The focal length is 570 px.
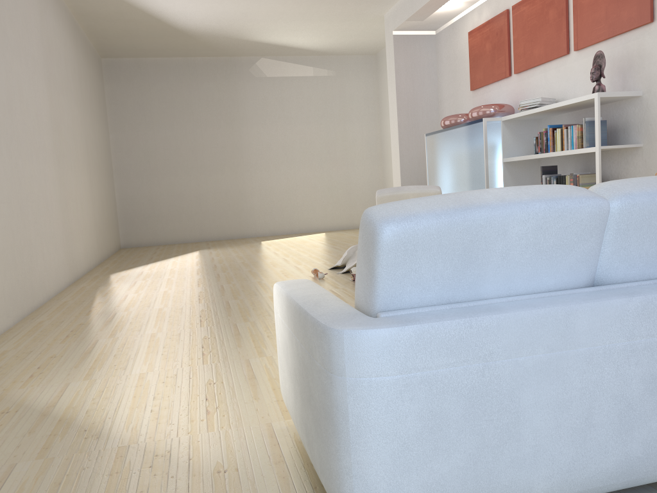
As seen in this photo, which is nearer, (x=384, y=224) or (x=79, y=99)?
(x=384, y=224)

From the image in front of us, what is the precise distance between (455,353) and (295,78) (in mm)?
10876

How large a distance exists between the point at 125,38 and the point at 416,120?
4.99 metres

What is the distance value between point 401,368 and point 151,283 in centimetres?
526

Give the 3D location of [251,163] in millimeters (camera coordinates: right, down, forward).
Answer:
(-1543, -1672, 11448)

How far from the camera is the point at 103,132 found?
1005 cm

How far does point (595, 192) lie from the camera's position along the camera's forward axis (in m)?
1.53

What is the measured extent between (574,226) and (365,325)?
609 millimetres

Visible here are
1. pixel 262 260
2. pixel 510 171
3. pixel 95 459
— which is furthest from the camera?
pixel 262 260

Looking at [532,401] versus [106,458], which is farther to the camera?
[106,458]

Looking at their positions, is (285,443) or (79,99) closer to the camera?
(285,443)

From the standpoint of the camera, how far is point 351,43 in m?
10.8

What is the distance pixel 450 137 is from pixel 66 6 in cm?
541

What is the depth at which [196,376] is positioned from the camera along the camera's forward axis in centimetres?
283

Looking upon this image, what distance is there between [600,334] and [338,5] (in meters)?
8.06

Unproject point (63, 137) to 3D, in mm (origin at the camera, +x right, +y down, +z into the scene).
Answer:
(-3134, -1285, 6722)

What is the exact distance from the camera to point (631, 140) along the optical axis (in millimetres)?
5207

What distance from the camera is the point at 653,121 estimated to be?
4.94 m

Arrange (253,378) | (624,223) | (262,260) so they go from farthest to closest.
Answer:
1. (262,260)
2. (253,378)
3. (624,223)

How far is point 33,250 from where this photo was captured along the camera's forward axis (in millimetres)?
5065

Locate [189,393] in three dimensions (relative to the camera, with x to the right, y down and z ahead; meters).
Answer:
(-0.63, 0.67, 2.60)

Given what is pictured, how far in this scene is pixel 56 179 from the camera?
6181mm

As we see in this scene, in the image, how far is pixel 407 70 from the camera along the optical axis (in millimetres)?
8902
